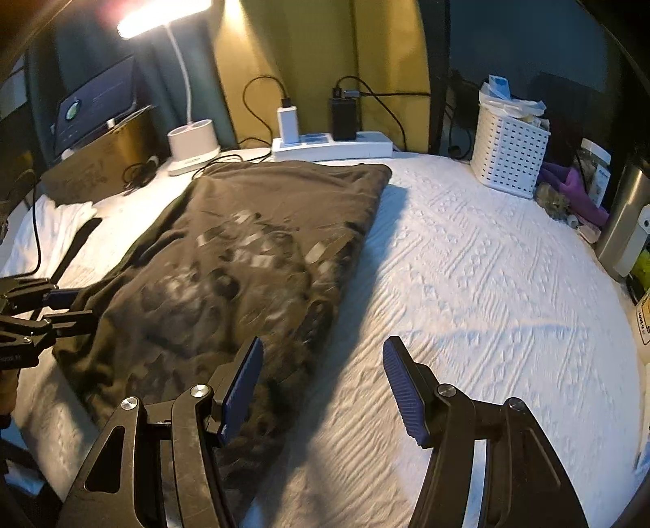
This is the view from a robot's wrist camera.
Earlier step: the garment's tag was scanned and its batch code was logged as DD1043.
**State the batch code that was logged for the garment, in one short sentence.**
The logged batch code was DD1043.

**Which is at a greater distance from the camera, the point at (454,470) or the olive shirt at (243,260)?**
The olive shirt at (243,260).

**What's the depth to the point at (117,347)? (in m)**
0.133 metres.

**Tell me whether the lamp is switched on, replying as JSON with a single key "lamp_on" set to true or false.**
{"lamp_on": true}

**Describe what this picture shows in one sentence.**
A dark, patterned piece of fabric lies on a white textured surface in front of black gripper jaws, with a lamp, a power strip and various household items around the edges.

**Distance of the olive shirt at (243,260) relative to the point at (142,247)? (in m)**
0.115 metres.

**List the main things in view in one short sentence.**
I can see a dark patterned garment, a white lamp, a power strip with plugs, a white basket, a metallic container and black gripper jaws.

